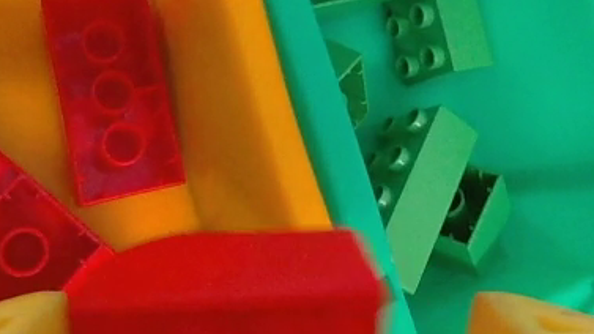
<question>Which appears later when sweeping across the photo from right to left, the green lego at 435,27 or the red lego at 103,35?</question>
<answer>The red lego.</answer>
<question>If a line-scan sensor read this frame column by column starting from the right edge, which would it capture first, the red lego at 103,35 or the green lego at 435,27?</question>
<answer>The green lego.</answer>
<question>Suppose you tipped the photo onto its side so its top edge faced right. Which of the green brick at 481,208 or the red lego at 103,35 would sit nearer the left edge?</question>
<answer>The green brick.</answer>
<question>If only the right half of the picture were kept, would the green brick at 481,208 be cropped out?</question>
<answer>No.</answer>
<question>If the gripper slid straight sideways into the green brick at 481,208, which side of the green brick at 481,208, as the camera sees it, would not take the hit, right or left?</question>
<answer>Right.</answer>
